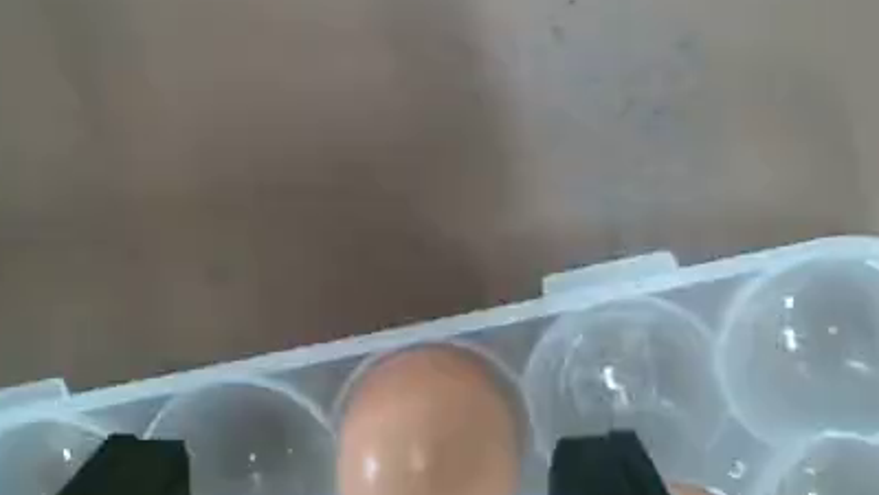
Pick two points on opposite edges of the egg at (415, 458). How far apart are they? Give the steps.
True size ≈ 4.1 cm
Endpoints: (339, 458), (519, 458)
Size in the image = 519 - 339 = 180 px
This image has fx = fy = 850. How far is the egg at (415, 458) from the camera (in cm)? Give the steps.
Distance = focal length · true size / size in the image = 850 · 4.1 / 180 = 19.4 cm
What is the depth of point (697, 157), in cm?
22.1
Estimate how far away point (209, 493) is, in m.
0.216
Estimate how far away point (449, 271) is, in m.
0.226
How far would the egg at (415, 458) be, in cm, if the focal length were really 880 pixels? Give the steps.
Distance = focal length · true size / size in the image = 880 · 4.1 / 180 = 20.0 cm
